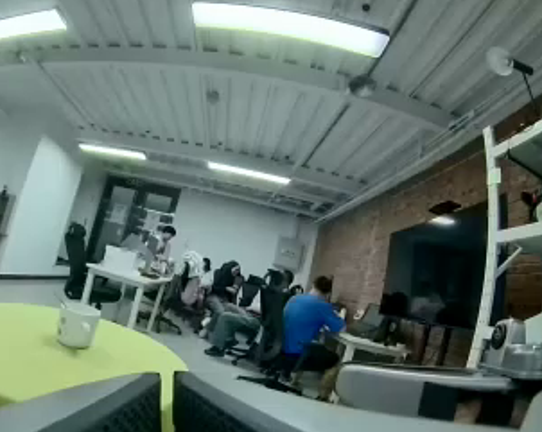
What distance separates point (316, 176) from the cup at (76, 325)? Just about 4.62 m.
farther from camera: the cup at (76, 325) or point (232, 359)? Point (232, 359) is deeper.
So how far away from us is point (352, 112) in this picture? About 3.24 m.
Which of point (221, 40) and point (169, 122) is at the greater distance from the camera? Farther: point (169, 122)
